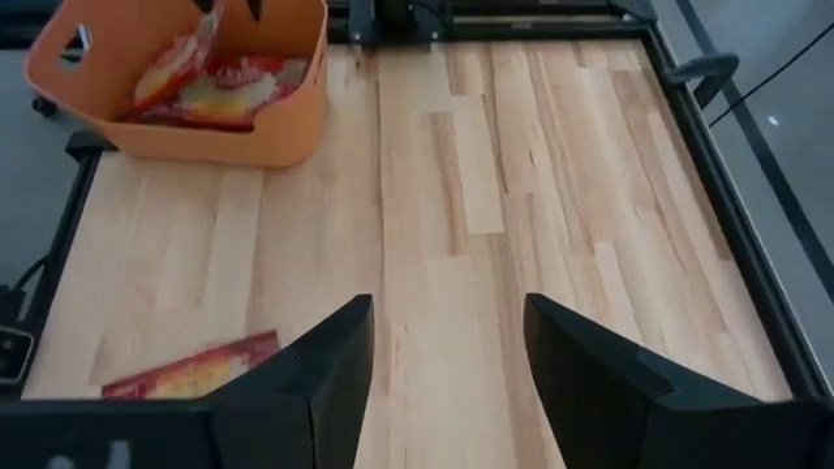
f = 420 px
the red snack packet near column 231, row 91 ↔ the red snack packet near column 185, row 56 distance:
8.2 cm
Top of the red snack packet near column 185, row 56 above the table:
8.2 cm
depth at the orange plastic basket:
50.1 cm
